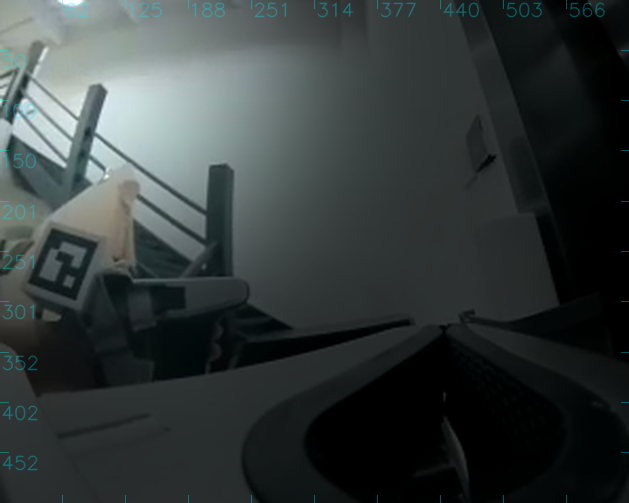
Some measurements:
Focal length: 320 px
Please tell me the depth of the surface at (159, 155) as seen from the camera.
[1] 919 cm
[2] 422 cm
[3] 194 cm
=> [2] 422 cm
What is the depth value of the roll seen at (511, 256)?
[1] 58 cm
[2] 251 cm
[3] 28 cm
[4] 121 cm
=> [3] 28 cm
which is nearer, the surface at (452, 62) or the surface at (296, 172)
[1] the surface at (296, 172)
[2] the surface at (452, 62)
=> [2] the surface at (452, 62)
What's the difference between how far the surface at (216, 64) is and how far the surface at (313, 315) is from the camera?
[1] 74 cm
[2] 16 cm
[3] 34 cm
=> [1] 74 cm
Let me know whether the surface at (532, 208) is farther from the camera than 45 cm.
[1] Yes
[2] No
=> [2] No
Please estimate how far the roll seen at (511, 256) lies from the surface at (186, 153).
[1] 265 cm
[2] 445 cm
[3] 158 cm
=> [2] 445 cm
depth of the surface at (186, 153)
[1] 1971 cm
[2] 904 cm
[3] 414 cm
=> [3] 414 cm
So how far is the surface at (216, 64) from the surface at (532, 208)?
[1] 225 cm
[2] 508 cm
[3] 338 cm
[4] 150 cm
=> [2] 508 cm
